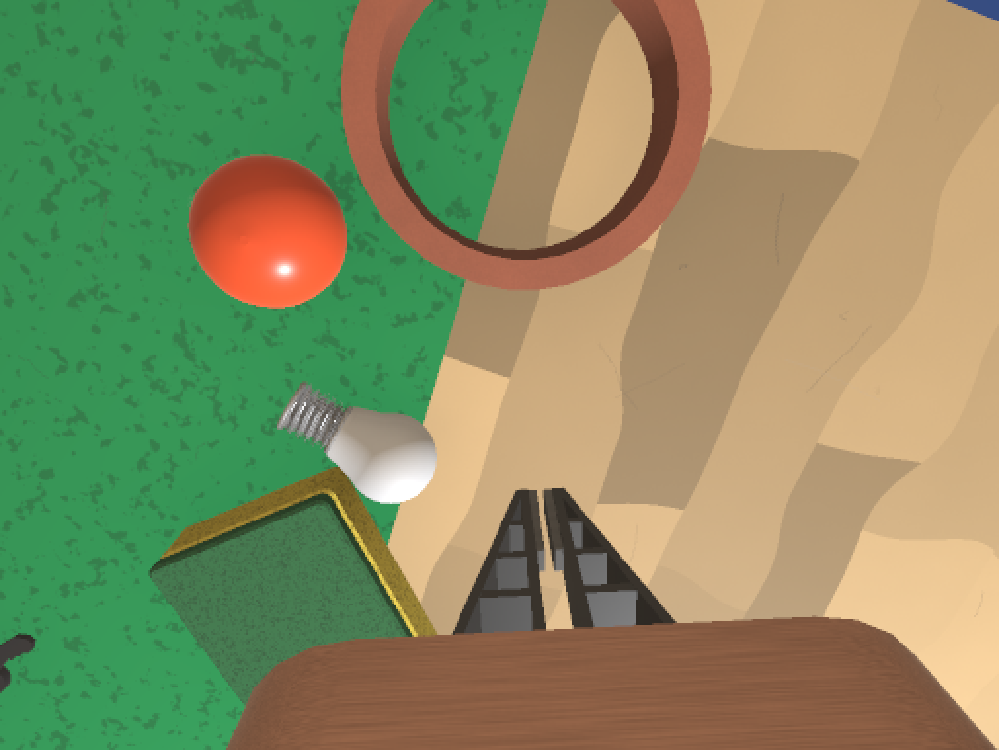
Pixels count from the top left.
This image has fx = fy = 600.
Q: Along the gripper's own up/down axis, how far is the roll of tape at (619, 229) from the gripper's pointing line?
Options: 69 mm down | 69 mm up
A: 69 mm up
Q: Along the gripper's own up/down axis, how far is the ball from the gripper's pointing line?
Options: 70 mm up | 70 mm down
A: 70 mm up
Q: Along the gripper's own up/down axis, how far is the surface at (851, 311) from the gripper's pointing line?
Options: 40 mm up | 40 mm down
A: 40 mm up
